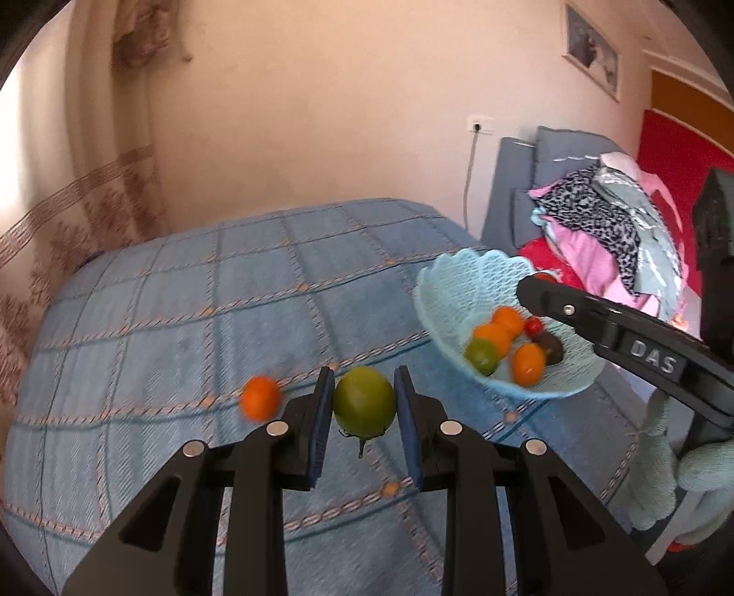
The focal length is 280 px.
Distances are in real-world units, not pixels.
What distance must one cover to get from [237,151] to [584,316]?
3.918ft

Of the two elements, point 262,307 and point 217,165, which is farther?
point 217,165

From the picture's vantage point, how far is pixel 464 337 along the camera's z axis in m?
0.291

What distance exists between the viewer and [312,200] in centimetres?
118.2

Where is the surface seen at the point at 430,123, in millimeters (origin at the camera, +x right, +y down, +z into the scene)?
(314, -850, 1112)

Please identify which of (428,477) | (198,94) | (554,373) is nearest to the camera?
(428,477)

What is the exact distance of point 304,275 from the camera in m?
0.375

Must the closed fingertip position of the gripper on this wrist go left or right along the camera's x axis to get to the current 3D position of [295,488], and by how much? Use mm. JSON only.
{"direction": "left", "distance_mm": 19}

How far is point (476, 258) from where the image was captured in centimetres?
33.2

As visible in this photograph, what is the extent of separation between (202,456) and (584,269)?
146.3 cm

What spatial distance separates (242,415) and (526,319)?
31.7 cm

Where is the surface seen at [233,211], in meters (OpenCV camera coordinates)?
(-0.561, -0.393, 1.079)

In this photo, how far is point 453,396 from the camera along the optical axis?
9.52 inches

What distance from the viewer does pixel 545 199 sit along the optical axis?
1196 millimetres

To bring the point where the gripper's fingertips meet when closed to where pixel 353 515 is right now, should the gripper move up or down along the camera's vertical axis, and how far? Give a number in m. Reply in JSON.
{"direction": "down", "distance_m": 0.120}

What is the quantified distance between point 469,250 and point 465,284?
0.143 feet

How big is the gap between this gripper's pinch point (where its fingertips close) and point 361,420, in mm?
31

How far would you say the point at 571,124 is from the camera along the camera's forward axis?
1.273 m

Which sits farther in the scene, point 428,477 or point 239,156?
point 239,156

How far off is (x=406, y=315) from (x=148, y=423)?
30.2 cm

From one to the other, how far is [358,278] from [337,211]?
239 mm

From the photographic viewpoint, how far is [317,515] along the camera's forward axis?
0.524 feet

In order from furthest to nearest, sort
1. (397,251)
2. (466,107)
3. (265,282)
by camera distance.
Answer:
(466,107) > (397,251) > (265,282)

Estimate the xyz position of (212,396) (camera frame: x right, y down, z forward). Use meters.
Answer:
(-0.143, 0.088, 0.228)

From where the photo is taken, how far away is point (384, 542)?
0.474ft

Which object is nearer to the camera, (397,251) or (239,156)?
(397,251)

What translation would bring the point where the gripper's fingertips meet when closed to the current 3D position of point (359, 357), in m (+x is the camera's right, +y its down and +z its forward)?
(-0.004, 0.020, 0.147)
